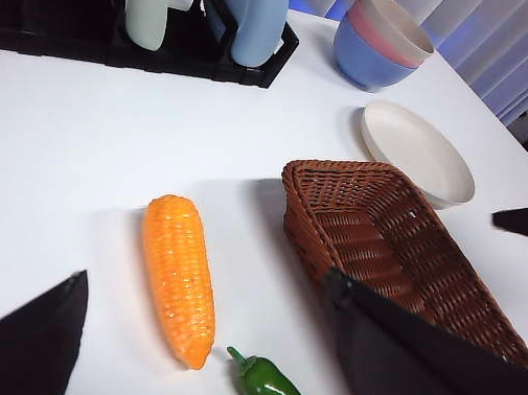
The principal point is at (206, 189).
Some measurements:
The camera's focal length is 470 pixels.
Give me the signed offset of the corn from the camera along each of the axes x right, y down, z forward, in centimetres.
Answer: (-2.5, 4.1, 35.7)
